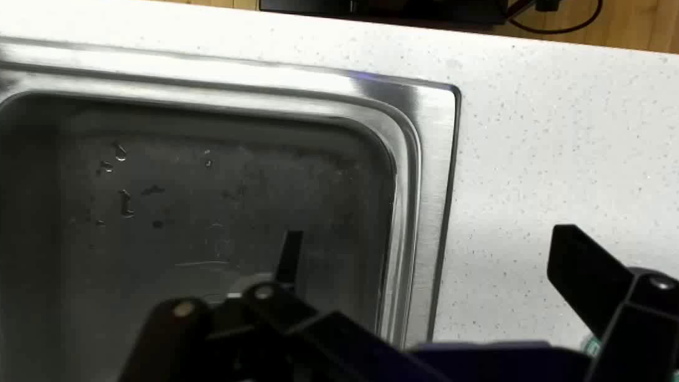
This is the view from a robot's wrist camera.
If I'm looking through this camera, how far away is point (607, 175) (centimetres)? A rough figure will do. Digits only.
40
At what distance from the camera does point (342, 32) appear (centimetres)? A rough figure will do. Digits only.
38
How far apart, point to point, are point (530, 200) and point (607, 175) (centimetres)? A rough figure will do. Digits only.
7
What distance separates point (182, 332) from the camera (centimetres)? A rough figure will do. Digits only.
10
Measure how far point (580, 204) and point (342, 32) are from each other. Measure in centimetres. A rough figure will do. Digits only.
26
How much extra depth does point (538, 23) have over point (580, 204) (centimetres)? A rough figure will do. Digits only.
84
